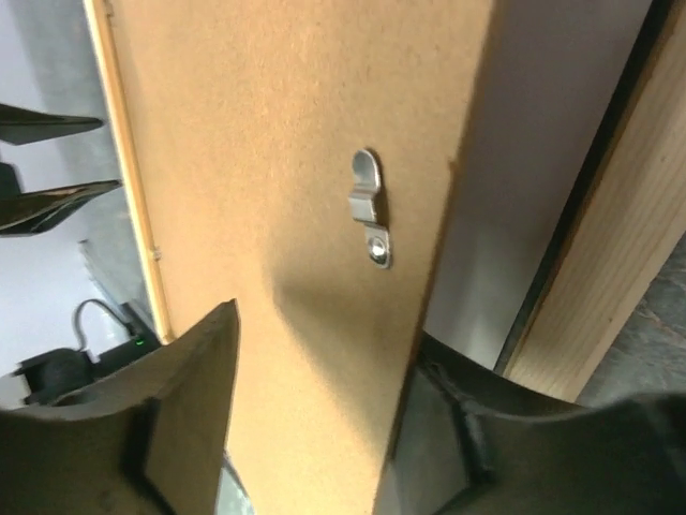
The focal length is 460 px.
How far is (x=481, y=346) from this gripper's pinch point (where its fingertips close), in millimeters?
65

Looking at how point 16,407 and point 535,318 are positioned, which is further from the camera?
point 16,407

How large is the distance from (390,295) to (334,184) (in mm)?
29

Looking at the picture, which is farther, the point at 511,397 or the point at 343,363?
the point at 343,363

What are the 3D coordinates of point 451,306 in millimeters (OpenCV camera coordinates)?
(39, 18, 170)

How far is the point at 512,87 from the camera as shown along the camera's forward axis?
124 millimetres

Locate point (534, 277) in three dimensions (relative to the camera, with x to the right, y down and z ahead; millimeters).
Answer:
(56, 6, 141)

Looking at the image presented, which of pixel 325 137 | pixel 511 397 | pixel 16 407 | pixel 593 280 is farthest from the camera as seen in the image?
pixel 16 407

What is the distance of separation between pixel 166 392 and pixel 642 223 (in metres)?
0.112

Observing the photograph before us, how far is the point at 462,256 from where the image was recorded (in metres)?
0.158

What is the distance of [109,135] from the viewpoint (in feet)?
1.356

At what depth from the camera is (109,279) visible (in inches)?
26.50

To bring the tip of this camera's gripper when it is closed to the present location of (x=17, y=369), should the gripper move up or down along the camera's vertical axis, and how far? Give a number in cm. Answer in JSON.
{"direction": "down", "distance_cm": 10.8}

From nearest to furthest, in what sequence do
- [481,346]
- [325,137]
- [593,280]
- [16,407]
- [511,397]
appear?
1. [511,397]
2. [325,137]
3. [593,280]
4. [481,346]
5. [16,407]

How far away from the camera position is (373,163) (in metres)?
0.095

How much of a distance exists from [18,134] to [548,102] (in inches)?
14.68

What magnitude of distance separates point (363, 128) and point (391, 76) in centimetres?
1.3

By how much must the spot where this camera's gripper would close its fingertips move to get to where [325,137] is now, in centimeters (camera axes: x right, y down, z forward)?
(0.8, -4.5, -4.1)

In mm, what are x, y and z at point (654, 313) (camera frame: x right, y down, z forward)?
(77, 14, 120)

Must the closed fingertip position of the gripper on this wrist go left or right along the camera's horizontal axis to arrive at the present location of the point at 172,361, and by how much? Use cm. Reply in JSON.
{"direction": "left", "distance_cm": 2.2}

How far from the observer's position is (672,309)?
0.116 m

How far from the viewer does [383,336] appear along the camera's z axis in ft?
0.365

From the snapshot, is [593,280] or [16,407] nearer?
[593,280]

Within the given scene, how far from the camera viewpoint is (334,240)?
118 millimetres

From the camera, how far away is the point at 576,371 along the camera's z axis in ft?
0.466

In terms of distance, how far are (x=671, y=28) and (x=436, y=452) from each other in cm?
9.5

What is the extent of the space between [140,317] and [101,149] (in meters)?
0.237
